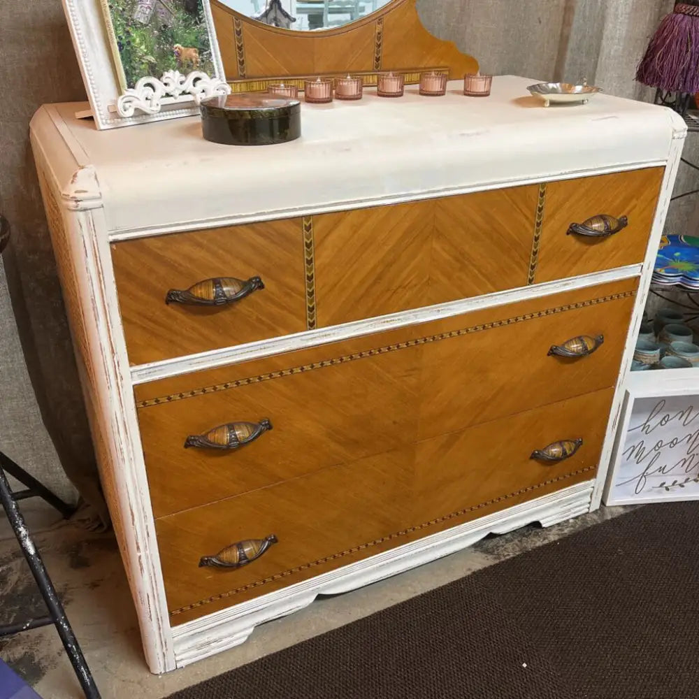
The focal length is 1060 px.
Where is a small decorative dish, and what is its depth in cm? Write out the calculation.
Location: (563, 92)
Edge pixels: (527, 89), (600, 91)
Size in the image = √((600 − 527)² + (91 − 89)²) = 73 px
Physical size ≈ 13.9 cm
Distance from the camera = focal length × physical size / size in the image = 1060 × 13.9 / 73 = 201.8 cm
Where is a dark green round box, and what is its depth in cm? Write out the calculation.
Location: (250, 119)
Edge pixels: (201, 118), (300, 120)
Size in the image = √((300 − 201)² + (120 − 118)²) = 99 px
Physical size ≈ 15.8 cm
Distance from the camera = focal length × physical size / size in the image = 1060 × 15.8 / 99 = 169.2 cm
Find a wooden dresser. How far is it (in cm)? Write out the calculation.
Location: (349, 336)
Edge pixels: (100, 454), (672, 179)
Size in the image = √((672 − 100)² + (454 − 179)²) = 635 px
Physical size ≈ 110.9 cm
Distance from the camera = focal length × physical size / size in the image = 1060 × 110.9 / 635 = 185.1 cm
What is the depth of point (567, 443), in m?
2.183
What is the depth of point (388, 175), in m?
1.714
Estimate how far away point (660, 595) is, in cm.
213.0
